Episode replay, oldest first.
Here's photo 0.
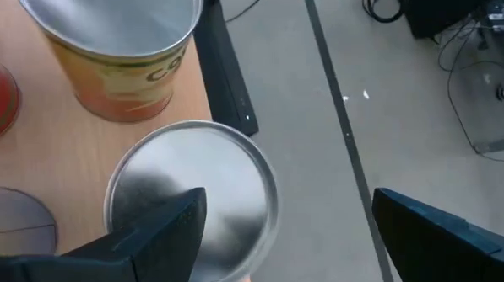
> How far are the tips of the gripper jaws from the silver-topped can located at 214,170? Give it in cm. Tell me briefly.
Estimated at 3.6 centimeters.
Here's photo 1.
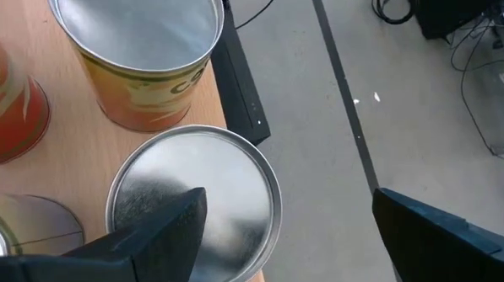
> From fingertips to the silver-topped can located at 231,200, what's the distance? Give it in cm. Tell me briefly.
Around 3.0 centimeters, I'd say.
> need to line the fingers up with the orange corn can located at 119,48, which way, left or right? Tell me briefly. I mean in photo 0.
The answer is left.
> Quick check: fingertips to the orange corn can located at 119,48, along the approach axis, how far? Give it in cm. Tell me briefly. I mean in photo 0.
Estimated 2.2 centimeters.
